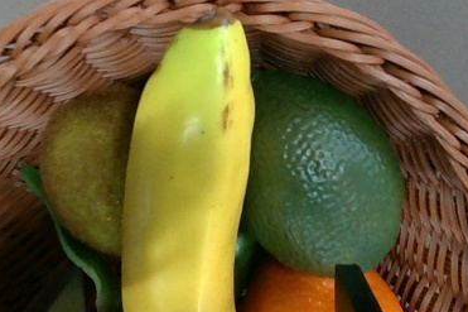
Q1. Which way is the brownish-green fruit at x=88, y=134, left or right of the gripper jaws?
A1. left

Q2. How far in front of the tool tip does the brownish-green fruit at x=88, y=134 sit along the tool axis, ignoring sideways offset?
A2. 1.4cm

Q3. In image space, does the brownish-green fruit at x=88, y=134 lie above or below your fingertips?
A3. above

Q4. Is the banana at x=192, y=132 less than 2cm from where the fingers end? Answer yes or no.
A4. no

